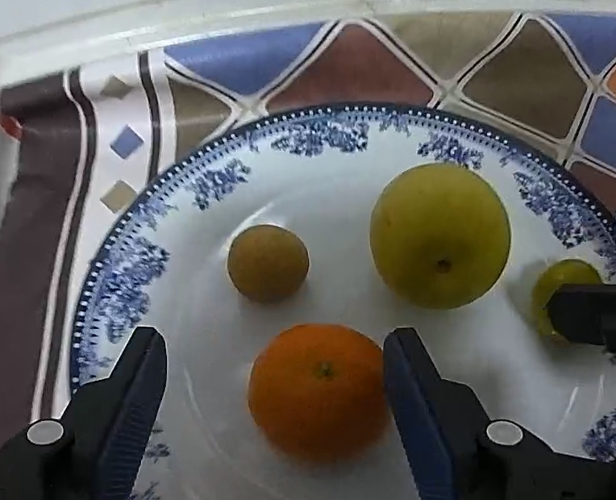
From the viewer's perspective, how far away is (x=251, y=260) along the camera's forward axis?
16.9 centimetres

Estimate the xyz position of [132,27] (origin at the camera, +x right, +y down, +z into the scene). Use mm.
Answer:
(-89, -113, 224)

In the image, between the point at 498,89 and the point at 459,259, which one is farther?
the point at 498,89

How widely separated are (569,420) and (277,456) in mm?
98

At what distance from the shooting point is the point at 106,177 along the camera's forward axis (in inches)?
8.92

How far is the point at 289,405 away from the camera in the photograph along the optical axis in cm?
12.6

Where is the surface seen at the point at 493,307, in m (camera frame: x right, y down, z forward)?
(0.070, 0.022, 0.177)

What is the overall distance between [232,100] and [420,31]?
0.346 ft

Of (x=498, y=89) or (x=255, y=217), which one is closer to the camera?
(x=255, y=217)

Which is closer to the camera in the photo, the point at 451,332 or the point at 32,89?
the point at 451,332

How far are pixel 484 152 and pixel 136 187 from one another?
16.4 centimetres

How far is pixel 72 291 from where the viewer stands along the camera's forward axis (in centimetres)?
18.6

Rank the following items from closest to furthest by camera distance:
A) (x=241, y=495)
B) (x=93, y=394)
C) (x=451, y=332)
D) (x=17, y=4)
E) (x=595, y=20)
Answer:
(x=93, y=394), (x=241, y=495), (x=451, y=332), (x=17, y=4), (x=595, y=20)

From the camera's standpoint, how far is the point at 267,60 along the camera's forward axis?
0.229 metres

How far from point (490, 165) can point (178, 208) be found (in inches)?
5.48

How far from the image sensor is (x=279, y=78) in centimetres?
23.5

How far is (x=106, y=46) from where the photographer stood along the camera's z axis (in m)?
0.221

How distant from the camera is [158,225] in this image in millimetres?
194

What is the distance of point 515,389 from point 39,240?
20.6 cm

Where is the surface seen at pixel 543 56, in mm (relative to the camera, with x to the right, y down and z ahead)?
(140, -110, 251)

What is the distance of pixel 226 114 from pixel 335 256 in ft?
0.331

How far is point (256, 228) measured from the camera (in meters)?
0.176

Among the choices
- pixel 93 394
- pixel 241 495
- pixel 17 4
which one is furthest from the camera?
pixel 17 4
